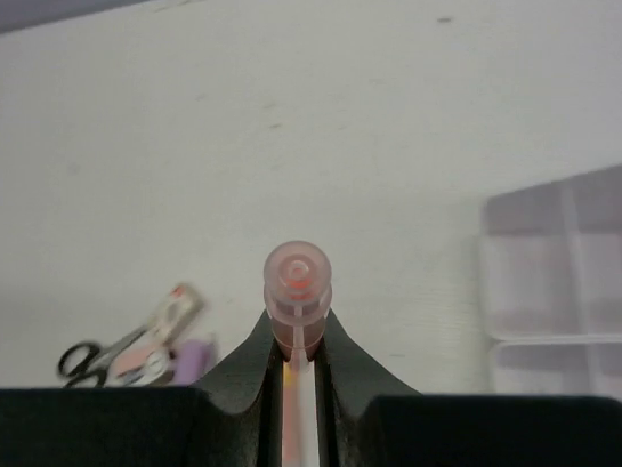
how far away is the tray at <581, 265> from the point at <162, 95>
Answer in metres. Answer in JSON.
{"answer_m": 0.464}
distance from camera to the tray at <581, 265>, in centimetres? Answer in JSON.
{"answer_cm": 32.3}
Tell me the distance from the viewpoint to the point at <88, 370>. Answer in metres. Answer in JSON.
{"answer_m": 0.437}
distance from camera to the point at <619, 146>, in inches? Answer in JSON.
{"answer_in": 13.7}
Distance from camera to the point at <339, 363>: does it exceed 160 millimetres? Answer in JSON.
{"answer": false}
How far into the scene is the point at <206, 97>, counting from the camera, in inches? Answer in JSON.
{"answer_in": 20.0}
